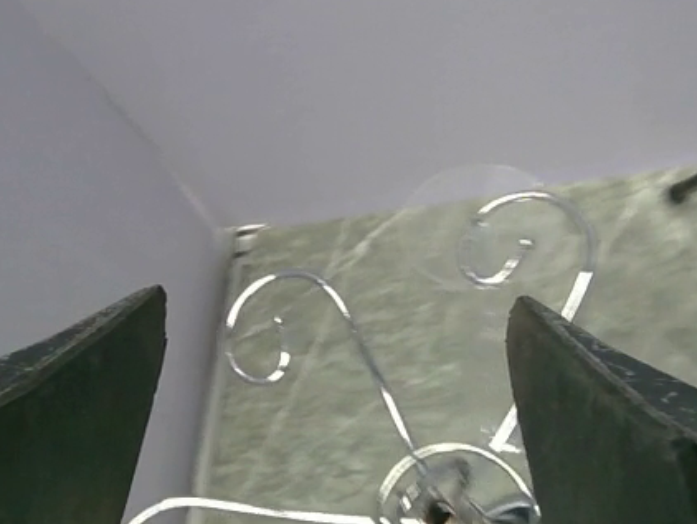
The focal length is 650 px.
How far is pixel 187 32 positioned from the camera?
0.539 metres

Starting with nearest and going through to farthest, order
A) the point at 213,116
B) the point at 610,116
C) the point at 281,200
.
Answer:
the point at 610,116, the point at 213,116, the point at 281,200

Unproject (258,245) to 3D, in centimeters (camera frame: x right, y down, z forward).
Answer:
(-10.3, -2.0, 74.6)

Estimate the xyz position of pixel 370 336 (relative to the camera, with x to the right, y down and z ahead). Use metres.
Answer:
(0.022, 0.072, 0.634)

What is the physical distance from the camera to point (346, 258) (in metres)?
0.691

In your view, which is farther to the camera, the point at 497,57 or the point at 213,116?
the point at 213,116

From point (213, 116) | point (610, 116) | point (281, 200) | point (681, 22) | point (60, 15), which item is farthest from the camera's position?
point (281, 200)

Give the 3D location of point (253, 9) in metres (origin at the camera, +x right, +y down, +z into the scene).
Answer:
(-0.077, -0.204, 0.513)

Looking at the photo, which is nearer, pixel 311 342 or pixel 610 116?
pixel 610 116

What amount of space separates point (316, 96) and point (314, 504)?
36.3 cm

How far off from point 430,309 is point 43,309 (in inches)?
13.30

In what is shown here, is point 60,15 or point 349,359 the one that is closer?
point 60,15

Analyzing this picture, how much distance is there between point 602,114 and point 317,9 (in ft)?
0.890

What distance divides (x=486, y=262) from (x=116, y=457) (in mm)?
540

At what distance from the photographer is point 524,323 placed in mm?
133

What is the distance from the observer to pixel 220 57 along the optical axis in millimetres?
560

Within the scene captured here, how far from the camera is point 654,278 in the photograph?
565mm

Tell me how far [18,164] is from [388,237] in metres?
0.355

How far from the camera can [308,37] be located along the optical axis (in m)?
0.533

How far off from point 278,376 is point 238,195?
0.211m

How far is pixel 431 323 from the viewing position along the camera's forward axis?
61.9 cm

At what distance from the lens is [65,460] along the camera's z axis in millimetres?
102

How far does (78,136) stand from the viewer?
56.7 centimetres
